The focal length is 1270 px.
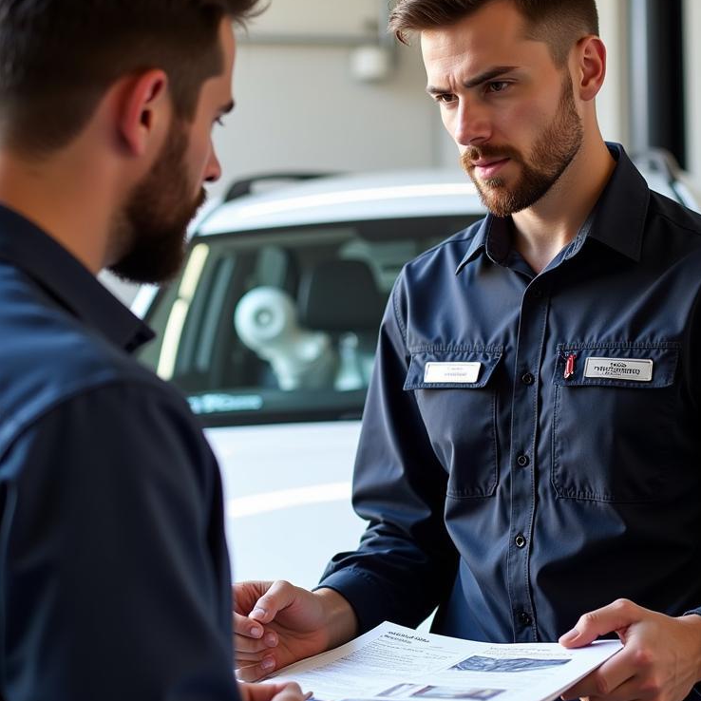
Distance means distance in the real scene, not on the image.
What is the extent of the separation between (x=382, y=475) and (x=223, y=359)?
5.33ft

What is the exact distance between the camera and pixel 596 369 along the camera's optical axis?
154 centimetres

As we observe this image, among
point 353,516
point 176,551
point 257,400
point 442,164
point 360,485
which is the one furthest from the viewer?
point 442,164

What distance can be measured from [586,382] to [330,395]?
1534mm

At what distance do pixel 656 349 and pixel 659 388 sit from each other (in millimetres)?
49

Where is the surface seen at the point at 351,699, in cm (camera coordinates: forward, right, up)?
(126, 0, -34)

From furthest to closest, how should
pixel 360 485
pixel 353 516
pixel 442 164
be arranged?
pixel 442 164, pixel 353 516, pixel 360 485

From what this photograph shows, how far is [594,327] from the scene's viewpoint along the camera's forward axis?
5.17 feet

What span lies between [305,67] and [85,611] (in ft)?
30.1

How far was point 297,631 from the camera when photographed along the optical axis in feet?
5.14

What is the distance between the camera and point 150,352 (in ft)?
10.6

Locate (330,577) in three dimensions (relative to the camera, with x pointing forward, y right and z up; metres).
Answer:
(1.70, -0.03, -0.30)

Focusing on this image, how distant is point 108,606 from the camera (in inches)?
32.4

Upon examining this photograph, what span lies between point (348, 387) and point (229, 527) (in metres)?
0.79

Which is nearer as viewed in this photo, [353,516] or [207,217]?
[353,516]

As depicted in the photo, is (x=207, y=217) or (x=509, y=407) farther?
(x=207, y=217)

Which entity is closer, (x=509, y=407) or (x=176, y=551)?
(x=176, y=551)

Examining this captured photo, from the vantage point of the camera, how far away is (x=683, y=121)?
7386mm

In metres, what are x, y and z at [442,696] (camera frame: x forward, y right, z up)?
(1.22, 0.09, -0.33)

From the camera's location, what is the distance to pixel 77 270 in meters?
0.97

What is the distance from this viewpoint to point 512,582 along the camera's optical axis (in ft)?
5.09

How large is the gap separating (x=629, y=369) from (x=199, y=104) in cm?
69

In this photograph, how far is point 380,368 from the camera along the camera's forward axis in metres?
1.80
